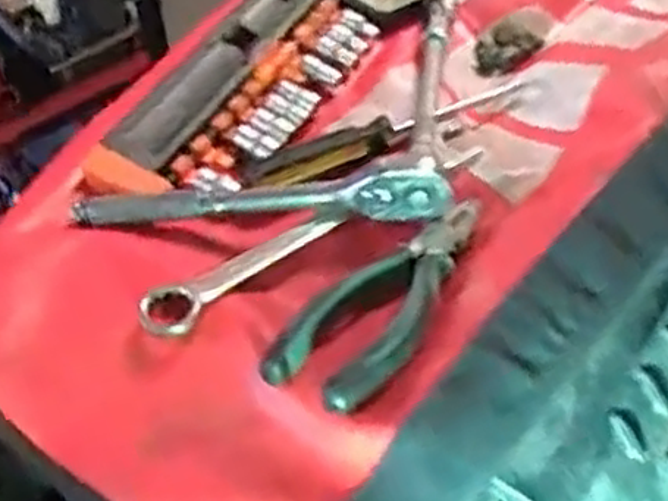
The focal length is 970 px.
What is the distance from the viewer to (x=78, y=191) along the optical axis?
538 millimetres

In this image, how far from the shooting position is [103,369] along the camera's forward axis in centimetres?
46.2

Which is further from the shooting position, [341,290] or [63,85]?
[63,85]

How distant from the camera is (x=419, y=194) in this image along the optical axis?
0.498 meters

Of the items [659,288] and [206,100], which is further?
[206,100]

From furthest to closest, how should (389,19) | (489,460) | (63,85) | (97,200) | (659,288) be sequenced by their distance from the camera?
(63,85)
(389,19)
(97,200)
(659,288)
(489,460)

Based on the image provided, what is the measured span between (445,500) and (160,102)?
0.960ft

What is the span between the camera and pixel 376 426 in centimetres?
41.8

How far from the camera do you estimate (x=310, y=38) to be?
61.1cm

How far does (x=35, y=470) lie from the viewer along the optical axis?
433mm

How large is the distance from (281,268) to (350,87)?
0.517ft

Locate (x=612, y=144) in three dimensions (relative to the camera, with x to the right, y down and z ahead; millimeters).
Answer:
(149, -56, 512)

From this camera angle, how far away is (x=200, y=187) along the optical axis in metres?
0.539

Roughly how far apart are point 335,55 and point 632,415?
0.288m

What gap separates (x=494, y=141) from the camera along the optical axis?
0.558m

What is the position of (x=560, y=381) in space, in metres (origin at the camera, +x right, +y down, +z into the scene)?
(0.099, 0.057, 0.417)

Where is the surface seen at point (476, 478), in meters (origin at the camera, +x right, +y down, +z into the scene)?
(0.058, 0.093, 0.387)

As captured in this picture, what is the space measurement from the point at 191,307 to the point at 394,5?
0.268 metres

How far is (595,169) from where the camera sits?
50.3 cm

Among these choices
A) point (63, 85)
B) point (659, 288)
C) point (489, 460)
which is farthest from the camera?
point (63, 85)

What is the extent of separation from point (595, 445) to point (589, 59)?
0.889 ft

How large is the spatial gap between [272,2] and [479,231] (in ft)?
0.734

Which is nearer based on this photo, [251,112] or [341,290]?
[341,290]
